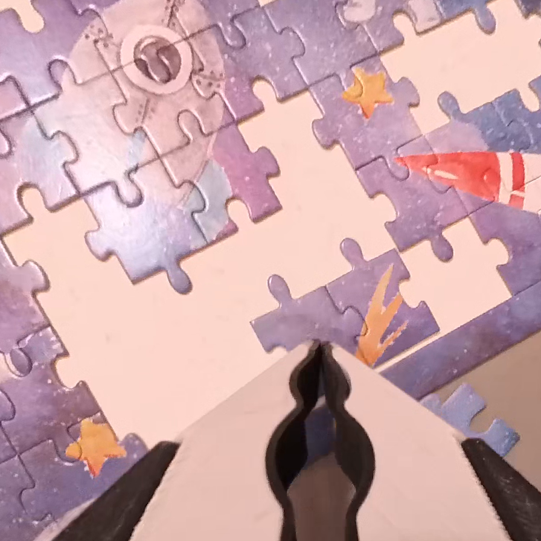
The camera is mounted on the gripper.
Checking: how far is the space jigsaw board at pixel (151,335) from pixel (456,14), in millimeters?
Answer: 152
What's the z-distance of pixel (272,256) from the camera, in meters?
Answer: 0.167
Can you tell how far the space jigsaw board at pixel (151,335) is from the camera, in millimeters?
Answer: 160
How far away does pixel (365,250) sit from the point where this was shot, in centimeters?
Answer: 16.7
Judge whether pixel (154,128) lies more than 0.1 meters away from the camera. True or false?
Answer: True
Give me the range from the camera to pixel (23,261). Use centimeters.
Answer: 16.7
